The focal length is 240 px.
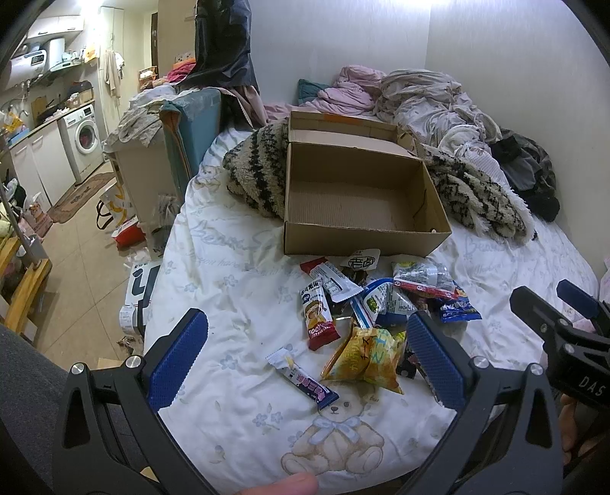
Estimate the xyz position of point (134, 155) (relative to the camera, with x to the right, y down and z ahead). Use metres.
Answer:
(-0.658, -0.338, 0.672)

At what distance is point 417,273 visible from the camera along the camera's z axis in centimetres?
28.7

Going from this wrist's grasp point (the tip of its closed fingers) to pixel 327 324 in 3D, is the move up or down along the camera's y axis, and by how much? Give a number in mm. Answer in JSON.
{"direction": "down", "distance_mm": 64}

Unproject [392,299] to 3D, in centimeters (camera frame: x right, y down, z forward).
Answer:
(11.1, 7.2, 28.7)

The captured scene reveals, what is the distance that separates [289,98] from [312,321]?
66.58 inches

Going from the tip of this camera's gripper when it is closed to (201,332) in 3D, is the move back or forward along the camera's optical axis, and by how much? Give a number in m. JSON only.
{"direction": "back", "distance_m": 0.031}

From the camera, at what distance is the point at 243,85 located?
0.819 meters

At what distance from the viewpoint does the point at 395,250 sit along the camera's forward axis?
0.390 metres

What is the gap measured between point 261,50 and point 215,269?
166.8 cm

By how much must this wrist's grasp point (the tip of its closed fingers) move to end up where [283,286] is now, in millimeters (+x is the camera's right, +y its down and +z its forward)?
(-34, 28, 213)

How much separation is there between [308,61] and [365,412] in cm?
187.5

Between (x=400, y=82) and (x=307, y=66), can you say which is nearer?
(x=400, y=82)

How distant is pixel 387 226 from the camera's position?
0.457m

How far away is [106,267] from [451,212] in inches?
56.62

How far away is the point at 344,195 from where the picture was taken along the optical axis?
1.589ft

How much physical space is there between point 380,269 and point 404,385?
0.201 metres

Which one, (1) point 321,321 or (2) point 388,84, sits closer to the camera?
(1) point 321,321

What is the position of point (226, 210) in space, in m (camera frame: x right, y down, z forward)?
(-0.169, -0.071, 0.471)

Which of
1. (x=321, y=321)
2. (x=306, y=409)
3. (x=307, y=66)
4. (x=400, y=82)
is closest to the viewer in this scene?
(x=306, y=409)

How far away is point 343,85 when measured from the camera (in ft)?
4.463

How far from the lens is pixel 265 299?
1.058 ft

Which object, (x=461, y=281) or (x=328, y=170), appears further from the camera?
(x=328, y=170)

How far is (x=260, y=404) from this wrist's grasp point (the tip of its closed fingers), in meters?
0.173

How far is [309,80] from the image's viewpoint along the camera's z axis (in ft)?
4.649

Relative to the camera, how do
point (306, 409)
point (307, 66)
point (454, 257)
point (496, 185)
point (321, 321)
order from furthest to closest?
point (307, 66), point (496, 185), point (454, 257), point (321, 321), point (306, 409)

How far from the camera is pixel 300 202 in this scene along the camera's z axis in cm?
46.3

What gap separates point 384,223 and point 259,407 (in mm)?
396
